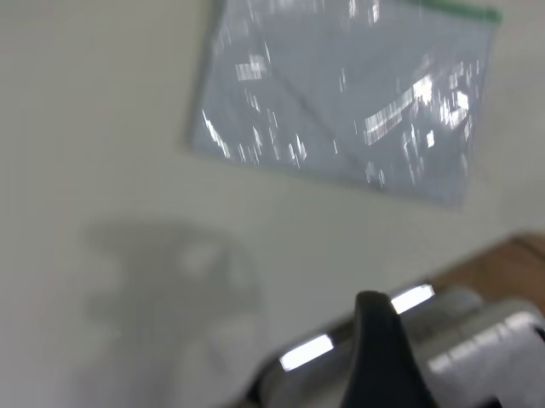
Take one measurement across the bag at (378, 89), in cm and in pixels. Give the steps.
Actual size ≈ 30.9 cm
Endpoints: (204, 54), (478, 109)
Size in pixels = √((478 − 204)² + (109 − 54)²) = 279 px
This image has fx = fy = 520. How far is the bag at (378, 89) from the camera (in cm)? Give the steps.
Distance = focal length × actual size / size in pixels = 520 × 30.9 / 279 = 57.6 cm
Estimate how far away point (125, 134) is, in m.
0.52
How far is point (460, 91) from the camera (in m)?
0.58
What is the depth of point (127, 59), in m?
0.53
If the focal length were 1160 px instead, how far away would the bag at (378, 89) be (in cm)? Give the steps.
Distance = focal length × actual size / size in pixels = 1160 × 30.9 / 279 = 128.5 cm
